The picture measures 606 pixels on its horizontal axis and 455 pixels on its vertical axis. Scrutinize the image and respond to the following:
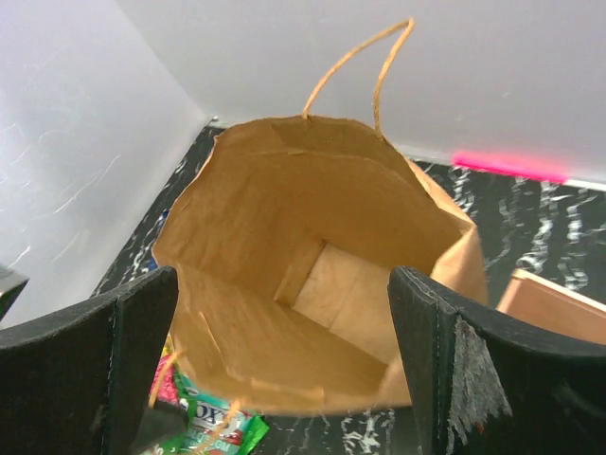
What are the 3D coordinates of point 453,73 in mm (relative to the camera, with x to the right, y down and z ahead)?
(199, -210, 494)

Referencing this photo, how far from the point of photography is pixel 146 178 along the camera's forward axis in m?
0.821

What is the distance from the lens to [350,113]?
0.651 m

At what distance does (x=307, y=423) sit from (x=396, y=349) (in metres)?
0.155

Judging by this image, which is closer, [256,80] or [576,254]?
[576,254]

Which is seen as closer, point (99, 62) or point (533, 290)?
point (533, 290)

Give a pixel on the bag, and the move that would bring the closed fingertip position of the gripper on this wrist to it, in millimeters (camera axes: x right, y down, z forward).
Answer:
(312, 275), offset (22, 51, 419)

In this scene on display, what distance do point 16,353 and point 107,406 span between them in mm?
36

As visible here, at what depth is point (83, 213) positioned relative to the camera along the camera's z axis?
2.387ft

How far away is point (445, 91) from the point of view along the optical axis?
1.709 ft

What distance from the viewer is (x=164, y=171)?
841 millimetres

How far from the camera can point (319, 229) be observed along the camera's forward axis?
1.711 ft

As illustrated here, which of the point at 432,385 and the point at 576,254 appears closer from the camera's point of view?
the point at 432,385

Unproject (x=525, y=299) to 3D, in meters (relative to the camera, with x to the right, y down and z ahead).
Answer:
(0.151, 0.046, 0.253)

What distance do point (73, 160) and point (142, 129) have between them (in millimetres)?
155

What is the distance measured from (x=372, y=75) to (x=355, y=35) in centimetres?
6.6

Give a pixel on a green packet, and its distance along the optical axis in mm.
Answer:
(204, 427), 499 mm

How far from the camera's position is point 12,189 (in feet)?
2.034

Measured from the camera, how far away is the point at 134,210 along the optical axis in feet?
2.652
